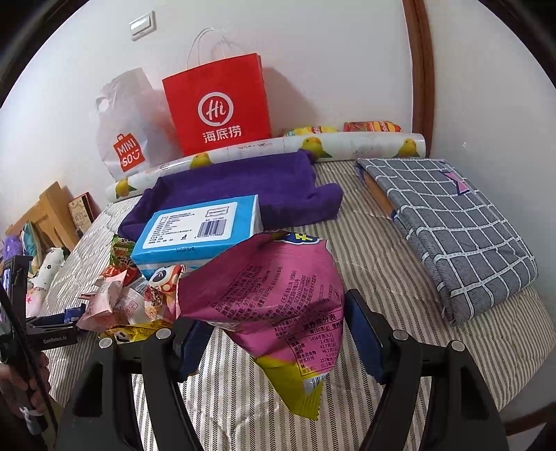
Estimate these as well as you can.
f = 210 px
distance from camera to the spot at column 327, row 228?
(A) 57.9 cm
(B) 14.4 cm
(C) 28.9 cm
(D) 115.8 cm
C
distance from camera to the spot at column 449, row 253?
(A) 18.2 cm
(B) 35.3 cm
A
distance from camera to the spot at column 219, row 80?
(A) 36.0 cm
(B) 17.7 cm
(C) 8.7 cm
A
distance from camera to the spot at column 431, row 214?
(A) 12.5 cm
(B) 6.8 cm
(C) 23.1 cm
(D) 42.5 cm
C
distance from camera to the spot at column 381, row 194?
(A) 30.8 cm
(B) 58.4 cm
A
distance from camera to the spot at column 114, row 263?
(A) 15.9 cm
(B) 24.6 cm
B
